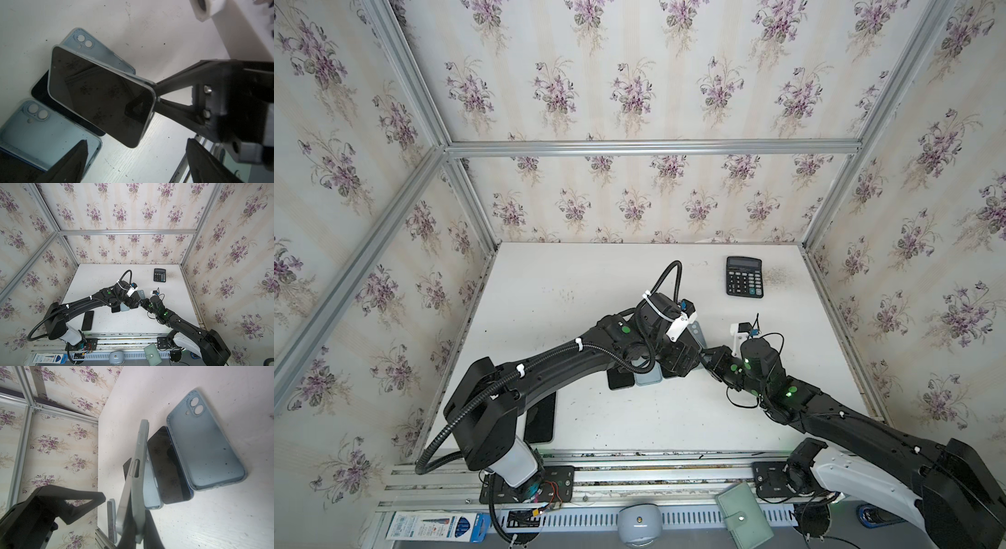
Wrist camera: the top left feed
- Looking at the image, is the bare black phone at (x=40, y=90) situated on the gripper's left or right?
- Left.
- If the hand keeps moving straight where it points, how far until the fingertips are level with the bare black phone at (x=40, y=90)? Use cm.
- Approximately 10.8cm.
